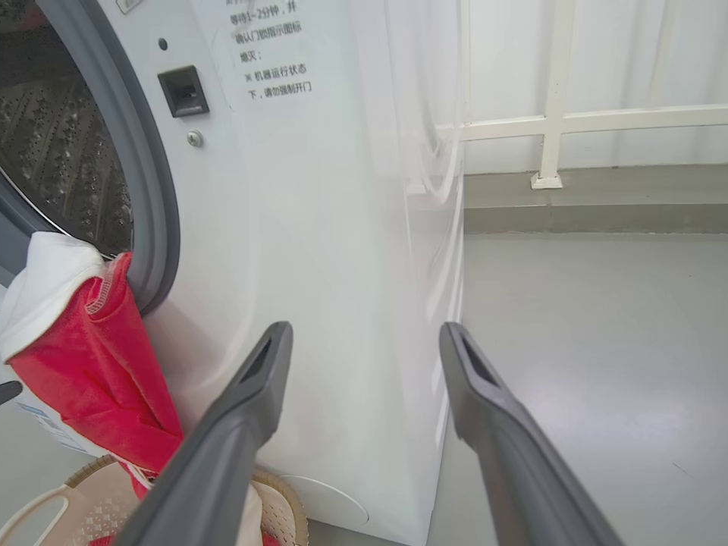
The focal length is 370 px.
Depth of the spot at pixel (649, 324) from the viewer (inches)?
24.9 inches.
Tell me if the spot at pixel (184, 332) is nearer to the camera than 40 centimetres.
Yes.
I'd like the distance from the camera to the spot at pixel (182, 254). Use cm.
25.1 centimetres.
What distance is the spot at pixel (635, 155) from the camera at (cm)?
100.7 centimetres.
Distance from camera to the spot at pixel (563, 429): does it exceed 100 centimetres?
No.
